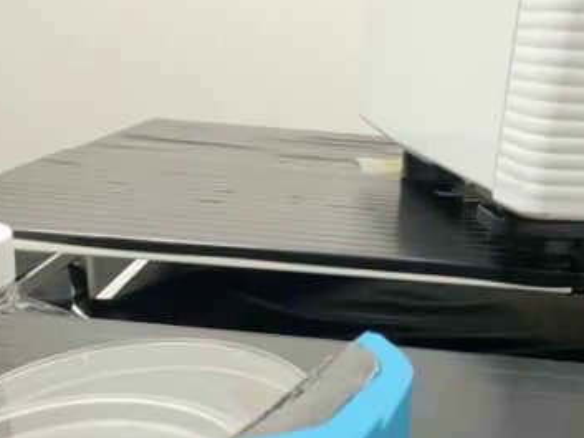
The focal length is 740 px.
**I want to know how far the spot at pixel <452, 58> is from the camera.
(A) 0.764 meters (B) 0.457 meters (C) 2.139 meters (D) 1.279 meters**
B

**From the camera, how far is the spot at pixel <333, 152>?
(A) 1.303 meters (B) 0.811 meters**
B

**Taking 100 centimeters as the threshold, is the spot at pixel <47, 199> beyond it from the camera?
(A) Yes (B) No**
B

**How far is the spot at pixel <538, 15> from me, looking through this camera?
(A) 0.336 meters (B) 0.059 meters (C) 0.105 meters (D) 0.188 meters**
A

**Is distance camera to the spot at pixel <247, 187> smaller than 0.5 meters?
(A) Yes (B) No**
B

